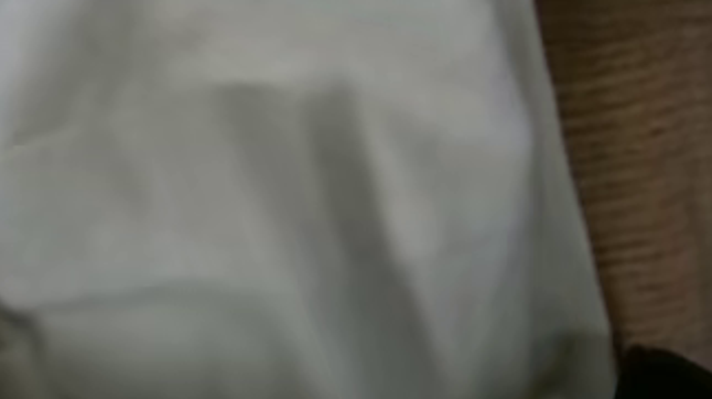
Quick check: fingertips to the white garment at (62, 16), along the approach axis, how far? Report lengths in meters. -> 0.018 m
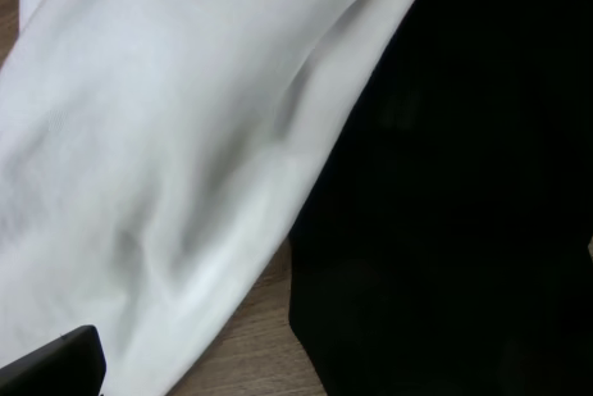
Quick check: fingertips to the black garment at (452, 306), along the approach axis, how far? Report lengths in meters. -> 0.068 m
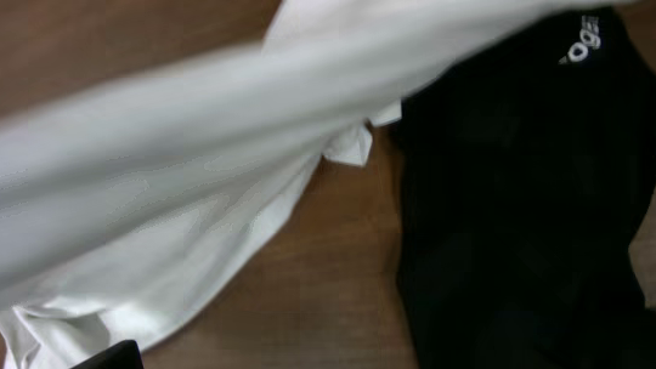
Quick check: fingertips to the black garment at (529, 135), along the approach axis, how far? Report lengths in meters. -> 0.133 m
